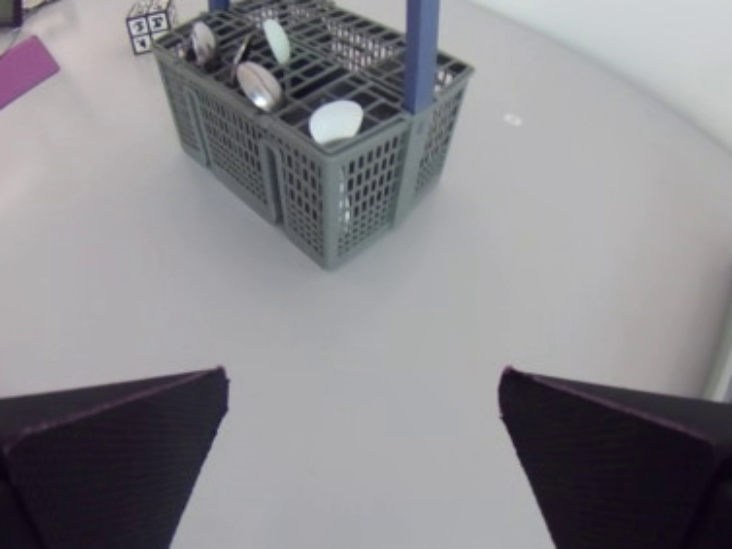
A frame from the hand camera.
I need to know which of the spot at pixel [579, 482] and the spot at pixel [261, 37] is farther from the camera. spot at pixel [261, 37]
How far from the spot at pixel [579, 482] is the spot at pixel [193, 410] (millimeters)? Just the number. 78
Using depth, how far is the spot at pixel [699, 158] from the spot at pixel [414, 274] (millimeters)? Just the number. 462
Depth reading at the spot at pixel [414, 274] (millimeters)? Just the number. 331
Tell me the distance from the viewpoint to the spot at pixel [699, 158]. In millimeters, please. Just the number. 458
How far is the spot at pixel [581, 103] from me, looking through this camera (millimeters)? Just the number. 482
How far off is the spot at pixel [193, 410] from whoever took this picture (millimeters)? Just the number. 86
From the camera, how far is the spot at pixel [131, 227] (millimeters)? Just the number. 340
